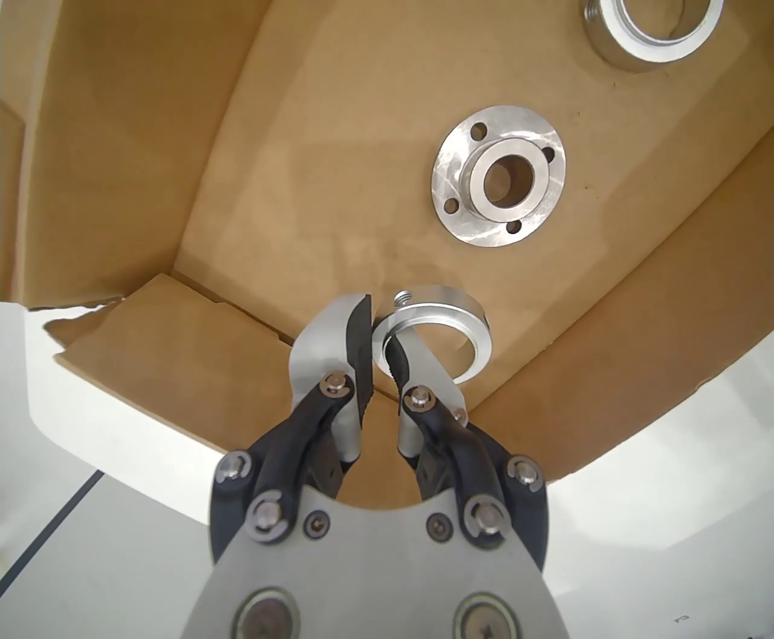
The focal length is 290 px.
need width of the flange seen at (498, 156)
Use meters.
0.055 m
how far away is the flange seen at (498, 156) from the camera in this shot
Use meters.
0.105 m
